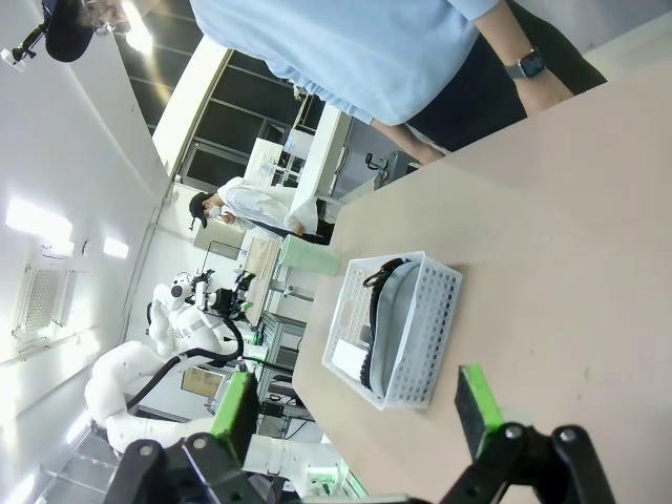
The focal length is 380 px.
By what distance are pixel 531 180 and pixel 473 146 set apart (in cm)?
20.7

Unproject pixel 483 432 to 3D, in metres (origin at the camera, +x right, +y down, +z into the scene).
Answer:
(0.052, 0.056, 0.113)

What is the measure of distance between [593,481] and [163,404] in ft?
15.35

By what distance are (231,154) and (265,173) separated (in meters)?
1.52

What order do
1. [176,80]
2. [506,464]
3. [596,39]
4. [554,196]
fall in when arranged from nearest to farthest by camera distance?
[506,464] < [554,196] < [596,39] < [176,80]

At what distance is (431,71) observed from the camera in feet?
1.85

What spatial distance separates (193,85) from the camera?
4.50 meters

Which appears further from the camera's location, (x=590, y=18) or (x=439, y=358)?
(x=590, y=18)

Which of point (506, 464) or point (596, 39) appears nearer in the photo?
point (506, 464)

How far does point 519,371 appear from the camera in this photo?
37.8cm

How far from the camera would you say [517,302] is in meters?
0.42

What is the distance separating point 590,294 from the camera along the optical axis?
0.30m

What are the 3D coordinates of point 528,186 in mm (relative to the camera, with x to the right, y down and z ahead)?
(260, -101, 449)

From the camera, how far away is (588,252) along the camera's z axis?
320 millimetres

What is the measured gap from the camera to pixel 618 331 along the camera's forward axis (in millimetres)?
259

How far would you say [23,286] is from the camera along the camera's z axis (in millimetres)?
2208

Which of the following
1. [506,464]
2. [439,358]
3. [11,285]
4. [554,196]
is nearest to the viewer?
[506,464]

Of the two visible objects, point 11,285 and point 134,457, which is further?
point 11,285

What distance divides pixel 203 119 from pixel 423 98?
4.81 metres

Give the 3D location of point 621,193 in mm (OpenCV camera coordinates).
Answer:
(277, -66, 286)

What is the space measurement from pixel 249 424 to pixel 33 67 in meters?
3.04

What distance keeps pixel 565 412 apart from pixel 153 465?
13.54 inches

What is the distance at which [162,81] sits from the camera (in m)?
4.38
